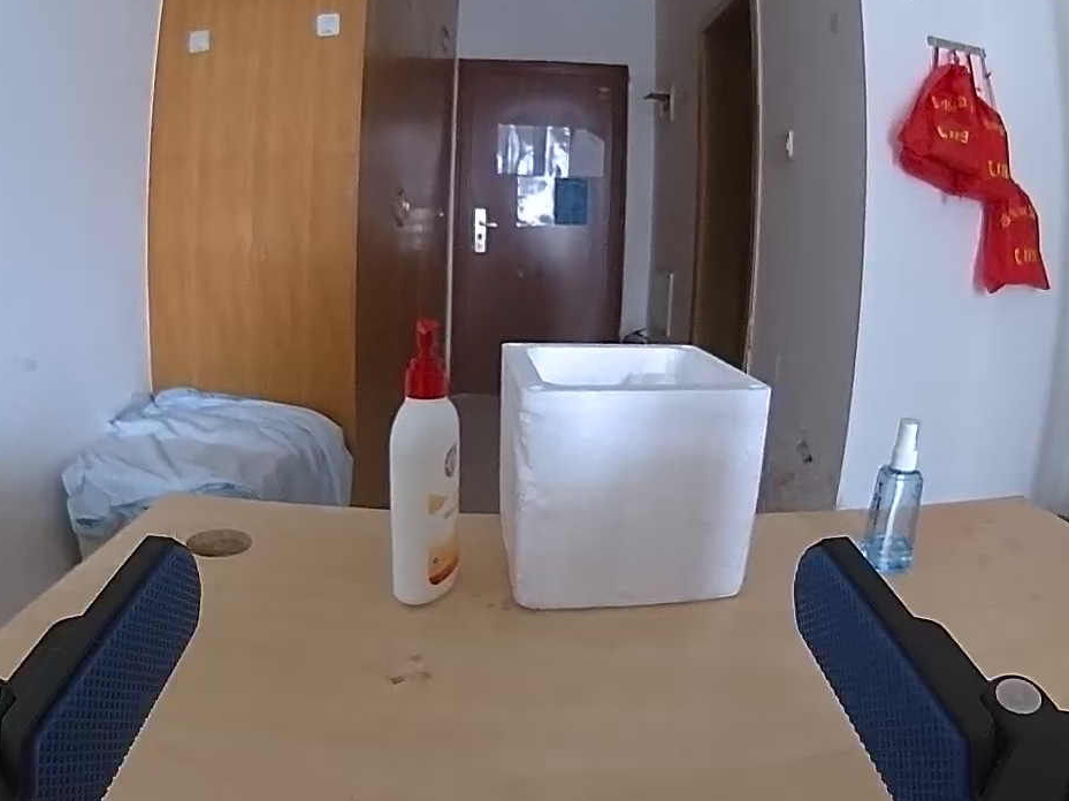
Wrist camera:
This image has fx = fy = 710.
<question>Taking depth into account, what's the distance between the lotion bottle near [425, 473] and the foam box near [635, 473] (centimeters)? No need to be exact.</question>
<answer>14 cm</answer>
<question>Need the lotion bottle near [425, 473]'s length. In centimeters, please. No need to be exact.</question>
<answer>20 cm</answer>
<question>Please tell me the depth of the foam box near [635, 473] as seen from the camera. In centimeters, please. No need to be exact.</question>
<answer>45 cm</answer>
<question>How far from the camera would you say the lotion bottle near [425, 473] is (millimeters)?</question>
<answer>460 mm</answer>
